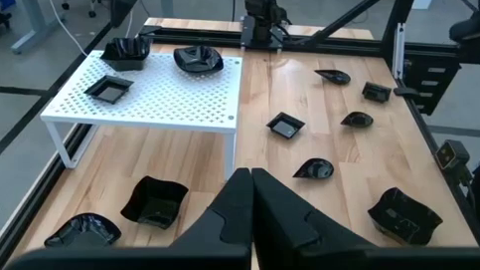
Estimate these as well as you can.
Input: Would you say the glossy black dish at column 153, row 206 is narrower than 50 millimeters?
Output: no
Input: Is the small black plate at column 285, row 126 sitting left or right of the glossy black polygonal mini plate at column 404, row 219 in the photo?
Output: left
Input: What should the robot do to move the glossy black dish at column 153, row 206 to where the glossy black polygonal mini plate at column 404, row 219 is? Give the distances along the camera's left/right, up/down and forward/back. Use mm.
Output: right by 403, down by 16, back by 23
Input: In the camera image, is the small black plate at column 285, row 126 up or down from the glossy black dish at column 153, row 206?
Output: up
